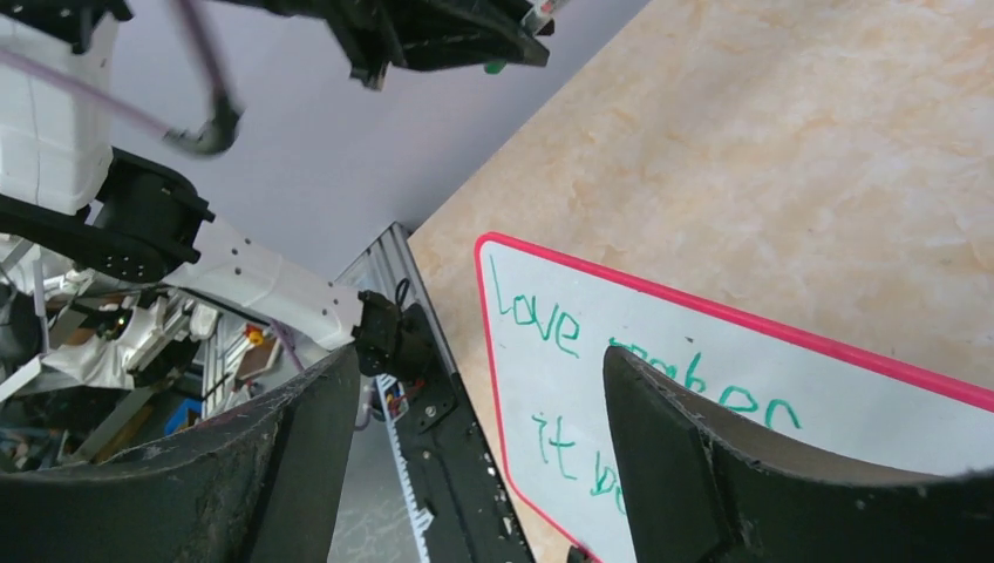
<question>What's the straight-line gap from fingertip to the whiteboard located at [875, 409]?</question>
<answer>Distance from the claw tips to the whiteboard located at [875, 409] is estimated at 0.174 m.</answer>
